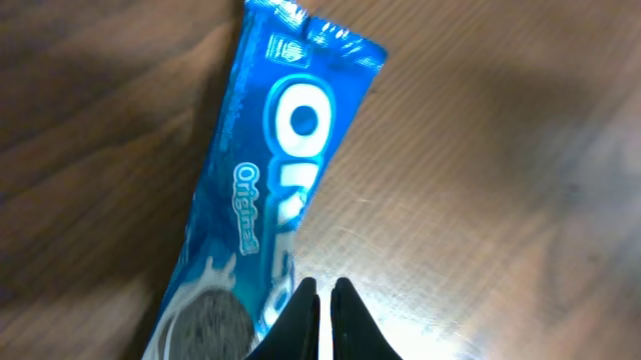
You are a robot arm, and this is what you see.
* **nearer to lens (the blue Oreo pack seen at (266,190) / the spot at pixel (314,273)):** The blue Oreo pack seen at (266,190)
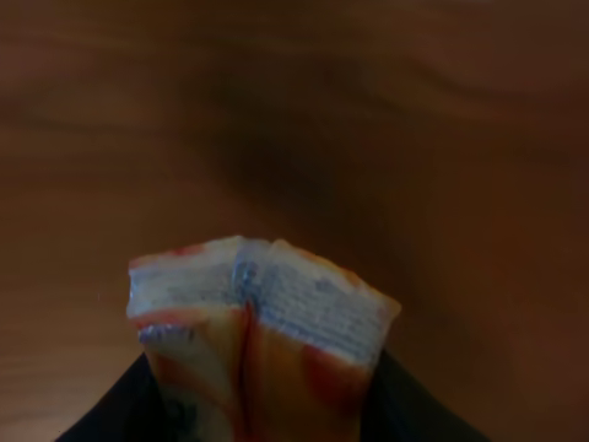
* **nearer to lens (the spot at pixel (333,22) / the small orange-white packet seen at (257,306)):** The small orange-white packet seen at (257,306)
